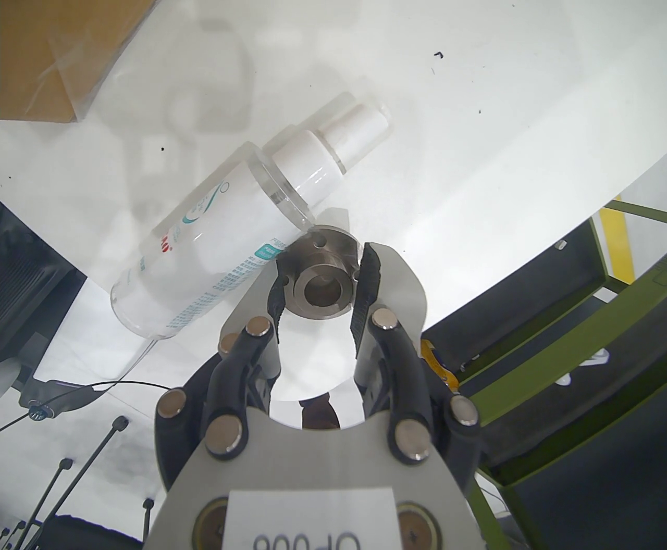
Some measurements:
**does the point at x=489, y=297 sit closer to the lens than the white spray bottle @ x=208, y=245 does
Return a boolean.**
false

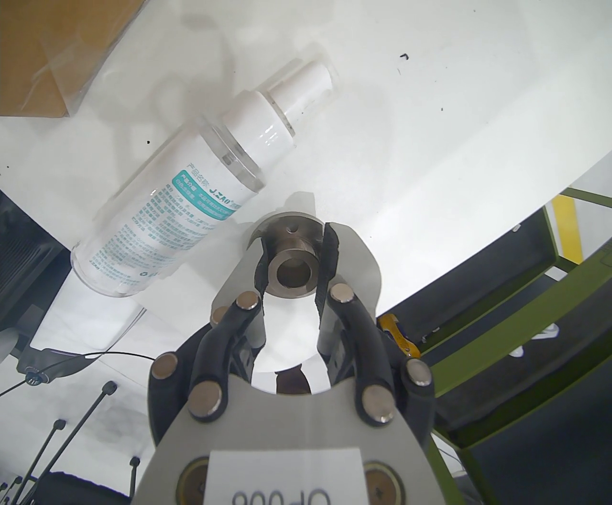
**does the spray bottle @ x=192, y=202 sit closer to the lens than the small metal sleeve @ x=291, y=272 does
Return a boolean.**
true

